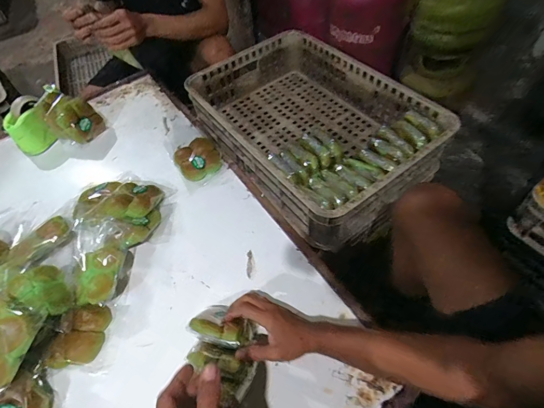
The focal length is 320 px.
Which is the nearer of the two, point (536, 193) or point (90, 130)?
point (536, 193)

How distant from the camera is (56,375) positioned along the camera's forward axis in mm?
571

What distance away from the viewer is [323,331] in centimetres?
50.1

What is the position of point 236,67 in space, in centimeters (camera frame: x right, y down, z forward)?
(-10.6, -40.8, 95.6)

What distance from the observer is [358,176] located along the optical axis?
0.681 meters

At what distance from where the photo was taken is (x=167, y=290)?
65.6cm

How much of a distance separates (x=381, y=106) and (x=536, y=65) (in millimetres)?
624

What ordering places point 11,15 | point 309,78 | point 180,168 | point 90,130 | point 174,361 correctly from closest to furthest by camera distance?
point 174,361 → point 180,168 → point 90,130 → point 309,78 → point 11,15

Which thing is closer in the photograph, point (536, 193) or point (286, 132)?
point (536, 193)

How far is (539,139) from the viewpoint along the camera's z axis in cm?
108.7

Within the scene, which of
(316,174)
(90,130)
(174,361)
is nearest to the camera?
(174,361)

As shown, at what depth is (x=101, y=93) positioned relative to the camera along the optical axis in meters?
1.035

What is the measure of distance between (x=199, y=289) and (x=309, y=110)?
608 millimetres

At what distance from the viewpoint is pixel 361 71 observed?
0.846 m

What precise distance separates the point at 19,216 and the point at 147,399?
56.8 cm

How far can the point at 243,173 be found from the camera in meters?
0.806

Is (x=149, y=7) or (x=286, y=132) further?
(x=149, y=7)

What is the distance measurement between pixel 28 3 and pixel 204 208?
2282 mm

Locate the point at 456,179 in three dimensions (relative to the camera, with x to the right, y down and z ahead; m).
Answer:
(0.704, -0.092, 1.222)

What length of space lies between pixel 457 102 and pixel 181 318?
47.41 inches

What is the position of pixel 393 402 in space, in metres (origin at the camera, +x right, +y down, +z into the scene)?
(0.199, 0.325, 0.522)

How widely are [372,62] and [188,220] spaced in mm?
1110

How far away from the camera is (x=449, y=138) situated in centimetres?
69.1
